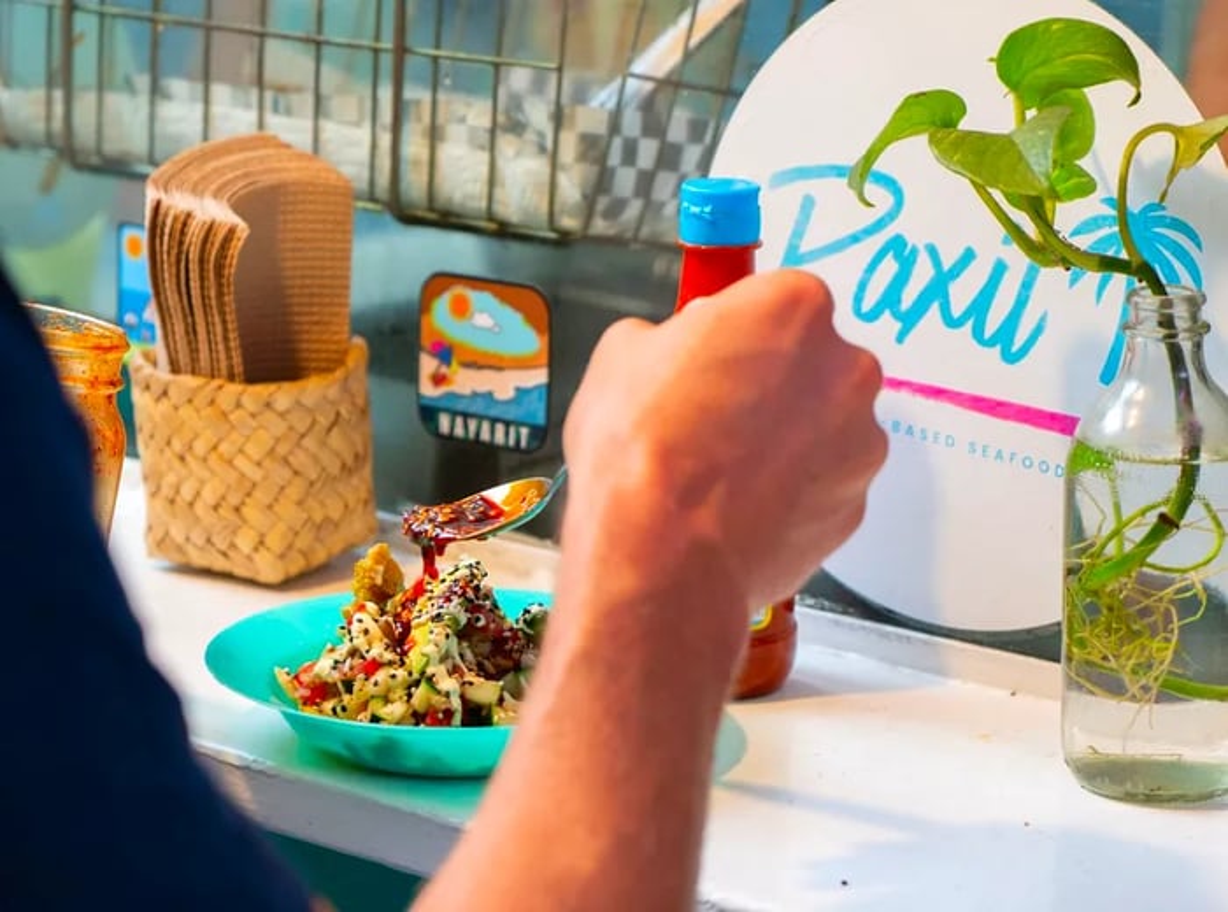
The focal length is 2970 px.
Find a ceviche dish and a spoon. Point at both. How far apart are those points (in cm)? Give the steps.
Ceviche dish: pixel (420, 649), depth: about 125.7 cm
Spoon: pixel (481, 513), depth: about 134.4 cm
Difference across the image: about 6.0 cm
Depth difference = 134.4 - 125.7 = 8.7 cm
Total distance = sqrt(difference across the image^2 + depth difference^2) = sqrt(6.0^2 + 8.7^2) = 10.6 cm
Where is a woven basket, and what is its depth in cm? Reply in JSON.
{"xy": [255, 469], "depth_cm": 143.4}
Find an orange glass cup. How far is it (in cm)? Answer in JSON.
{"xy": [92, 391], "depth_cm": 132.2}
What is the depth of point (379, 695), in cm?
125.0
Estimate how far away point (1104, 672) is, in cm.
125.0
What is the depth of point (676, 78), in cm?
141.1
